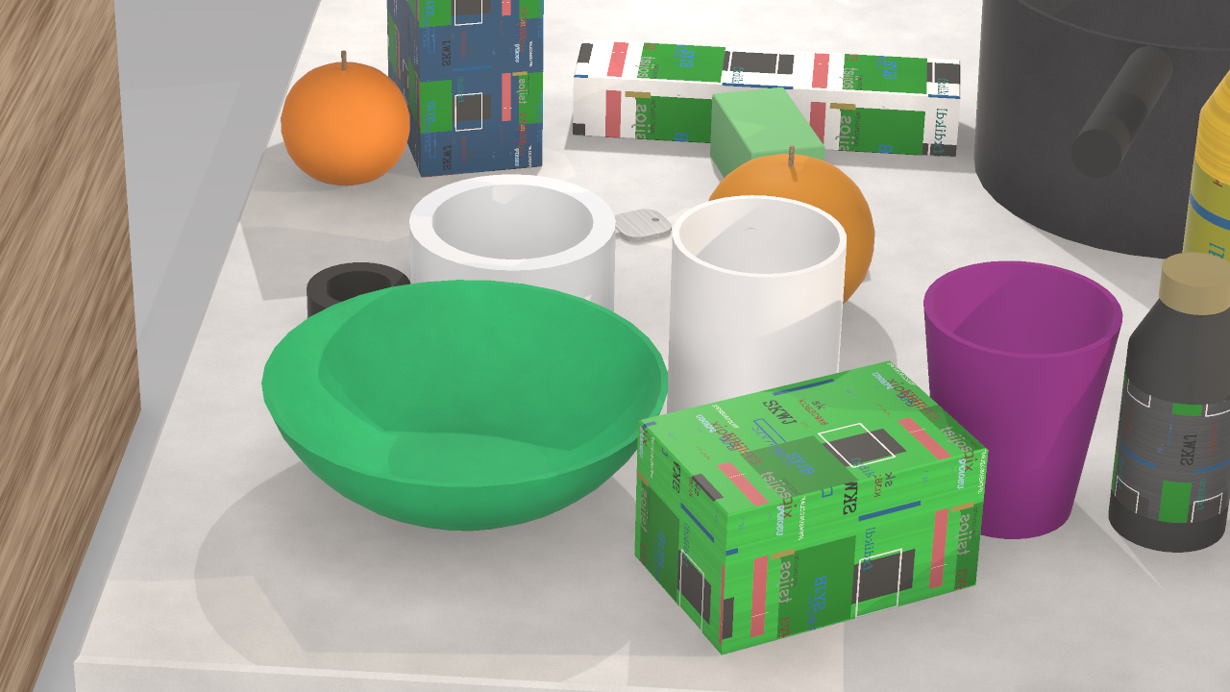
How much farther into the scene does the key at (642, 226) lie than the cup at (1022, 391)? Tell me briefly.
0.9 ft.
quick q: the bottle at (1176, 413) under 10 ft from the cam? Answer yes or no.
Yes
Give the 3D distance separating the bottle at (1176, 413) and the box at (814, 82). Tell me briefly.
~1.3 ft
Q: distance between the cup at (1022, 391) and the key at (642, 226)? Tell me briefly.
Just about 1.1 ft.
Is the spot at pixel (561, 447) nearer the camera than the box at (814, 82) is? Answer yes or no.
Yes
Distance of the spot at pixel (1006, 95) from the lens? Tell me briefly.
Close to 5.2 ft.
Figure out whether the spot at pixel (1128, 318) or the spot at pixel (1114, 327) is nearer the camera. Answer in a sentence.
It looks like the spot at pixel (1114, 327) is nearer.
